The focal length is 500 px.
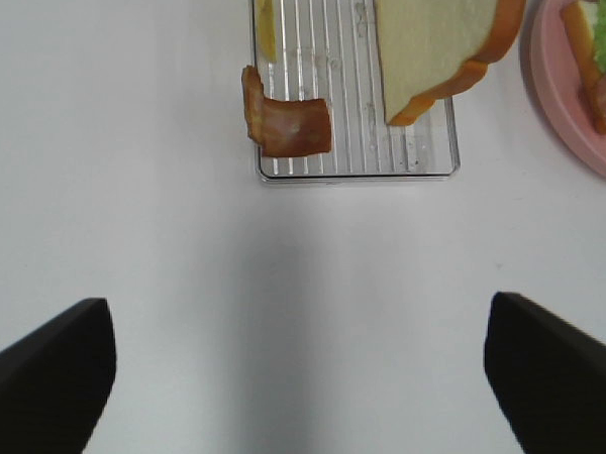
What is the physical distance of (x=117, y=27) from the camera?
0.350 m

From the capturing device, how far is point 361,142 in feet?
1.209

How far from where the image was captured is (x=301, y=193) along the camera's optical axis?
0.355m

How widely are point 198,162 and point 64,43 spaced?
12.4 centimetres

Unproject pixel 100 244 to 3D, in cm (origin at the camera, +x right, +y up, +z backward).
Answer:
(-13.2, -1.1, -32.7)

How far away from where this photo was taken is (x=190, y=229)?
33.9 centimetres

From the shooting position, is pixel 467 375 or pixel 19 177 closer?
pixel 19 177

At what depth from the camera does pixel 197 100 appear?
352 millimetres

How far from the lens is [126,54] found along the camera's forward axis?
1.141ft

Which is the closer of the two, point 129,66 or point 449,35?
point 449,35

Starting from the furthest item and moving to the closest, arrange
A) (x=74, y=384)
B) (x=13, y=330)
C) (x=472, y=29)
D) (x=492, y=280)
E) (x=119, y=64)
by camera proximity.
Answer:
(x=492, y=280)
(x=119, y=64)
(x=13, y=330)
(x=472, y=29)
(x=74, y=384)

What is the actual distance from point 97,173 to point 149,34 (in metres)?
0.108

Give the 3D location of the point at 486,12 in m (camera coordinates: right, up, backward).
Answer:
(0.098, 0.115, -0.263)

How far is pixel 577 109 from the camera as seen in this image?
1.275 feet

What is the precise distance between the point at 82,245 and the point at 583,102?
0.386 meters

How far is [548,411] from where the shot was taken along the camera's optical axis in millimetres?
99

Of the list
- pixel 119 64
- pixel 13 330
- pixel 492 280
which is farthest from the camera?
pixel 492 280

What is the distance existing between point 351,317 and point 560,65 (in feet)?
0.863

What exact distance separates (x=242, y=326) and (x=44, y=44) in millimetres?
236

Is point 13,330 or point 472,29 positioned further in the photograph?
point 13,330

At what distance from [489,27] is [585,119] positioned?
0.580 ft

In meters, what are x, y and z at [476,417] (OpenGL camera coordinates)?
(0.120, -0.131, -0.356)

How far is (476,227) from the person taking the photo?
1.230 feet
